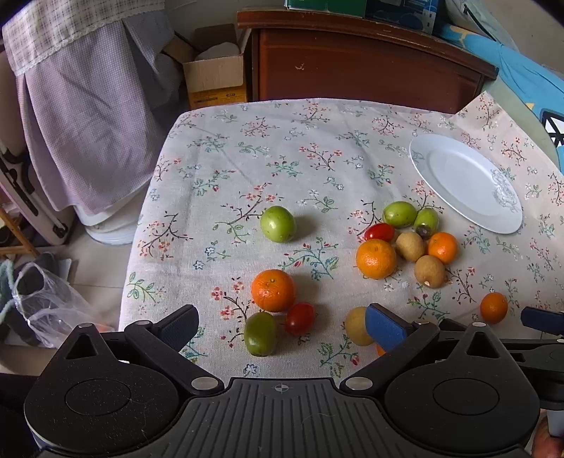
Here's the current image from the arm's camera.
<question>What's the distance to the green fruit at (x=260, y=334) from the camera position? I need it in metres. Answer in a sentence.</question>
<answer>The distance between the lens and the green fruit at (x=260, y=334) is 0.164 m.</answer>
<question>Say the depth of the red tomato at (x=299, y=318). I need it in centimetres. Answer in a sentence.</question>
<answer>Seen from the camera, the red tomato at (x=299, y=318) lies at a depth of 17.8 cm.</answer>
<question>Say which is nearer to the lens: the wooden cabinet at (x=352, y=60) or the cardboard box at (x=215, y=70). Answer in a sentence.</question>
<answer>Weighing the wooden cabinet at (x=352, y=60) against the cardboard box at (x=215, y=70) for camera distance, the nearer is the wooden cabinet.</answer>
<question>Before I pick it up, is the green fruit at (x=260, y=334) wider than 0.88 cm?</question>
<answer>yes</answer>
